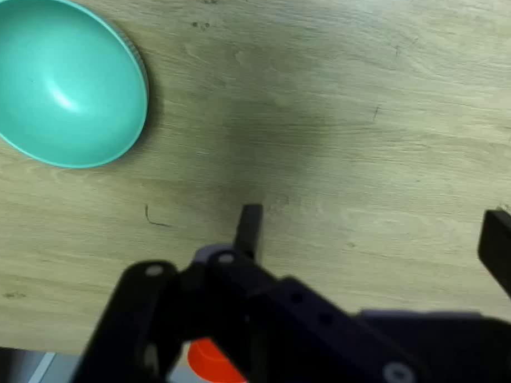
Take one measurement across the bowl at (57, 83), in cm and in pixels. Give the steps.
Actual size ~ 15.9 cm
Opposite edges: (5, 141), (102, 19)
Size in pixels = sqrt((102 - 5)**2 + (141 - 19)**2) = 156 px
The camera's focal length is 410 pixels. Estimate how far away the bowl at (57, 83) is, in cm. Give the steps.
Distance = focal length * actual size / size in pixels = 410 * 15.9 / 156 = 41.8 cm
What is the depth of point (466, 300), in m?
0.573
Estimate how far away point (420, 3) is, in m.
0.382
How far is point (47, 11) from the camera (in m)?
0.370
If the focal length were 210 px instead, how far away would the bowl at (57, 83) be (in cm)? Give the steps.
Distance = focal length * actual size / size in pixels = 210 * 15.9 / 156 = 21.4 cm
